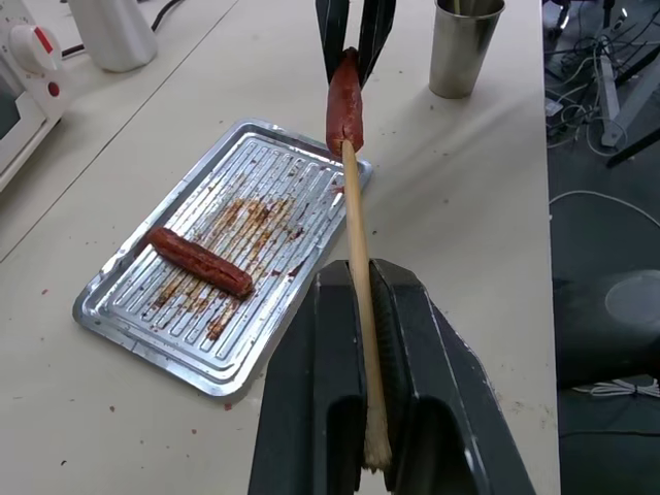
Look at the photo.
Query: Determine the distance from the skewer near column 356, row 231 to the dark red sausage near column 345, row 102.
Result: The distance of the skewer near column 356, row 231 from the dark red sausage near column 345, row 102 is about 0.087 m.
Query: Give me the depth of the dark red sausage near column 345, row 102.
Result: The camera depth at the dark red sausage near column 345, row 102 is 0.168 m.
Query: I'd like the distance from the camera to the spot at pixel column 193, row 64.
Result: The spot at pixel column 193, row 64 lies at roughly 0.477 m from the camera.
